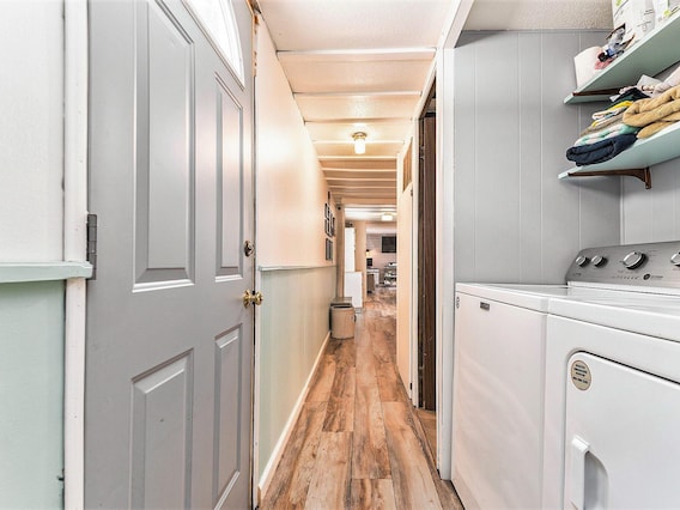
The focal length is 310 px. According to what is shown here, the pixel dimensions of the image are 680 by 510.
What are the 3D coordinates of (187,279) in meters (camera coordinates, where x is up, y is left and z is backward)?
(-0.07, 0.42, -0.86)

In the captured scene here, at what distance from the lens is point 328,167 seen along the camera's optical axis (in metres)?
3.78

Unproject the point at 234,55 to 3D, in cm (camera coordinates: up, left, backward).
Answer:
(77, 41, -119)

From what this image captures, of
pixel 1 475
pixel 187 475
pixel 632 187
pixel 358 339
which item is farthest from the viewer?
pixel 358 339

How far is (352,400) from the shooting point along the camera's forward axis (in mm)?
2352

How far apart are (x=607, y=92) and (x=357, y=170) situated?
109 inches

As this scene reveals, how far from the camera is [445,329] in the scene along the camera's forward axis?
1.52 metres

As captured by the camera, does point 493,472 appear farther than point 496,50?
No

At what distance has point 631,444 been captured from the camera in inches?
22.1

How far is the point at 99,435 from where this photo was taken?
1.86ft

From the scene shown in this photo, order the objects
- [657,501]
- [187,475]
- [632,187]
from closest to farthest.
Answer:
1. [657,501]
2. [187,475]
3. [632,187]

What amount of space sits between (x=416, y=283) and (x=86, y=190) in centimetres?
207

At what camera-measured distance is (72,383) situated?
20.3 inches

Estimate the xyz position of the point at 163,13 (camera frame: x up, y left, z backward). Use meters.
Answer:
(0.58, 0.42, -0.75)

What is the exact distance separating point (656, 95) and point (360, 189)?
4106mm

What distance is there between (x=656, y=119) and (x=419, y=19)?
42.1 inches

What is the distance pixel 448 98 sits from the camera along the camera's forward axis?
1541mm

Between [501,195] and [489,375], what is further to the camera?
[501,195]

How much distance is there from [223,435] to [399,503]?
0.86 meters

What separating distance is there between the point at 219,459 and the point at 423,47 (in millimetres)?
2097

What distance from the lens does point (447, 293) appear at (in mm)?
1524

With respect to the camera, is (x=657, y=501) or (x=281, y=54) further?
(x=281, y=54)

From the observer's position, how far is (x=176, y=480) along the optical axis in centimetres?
80
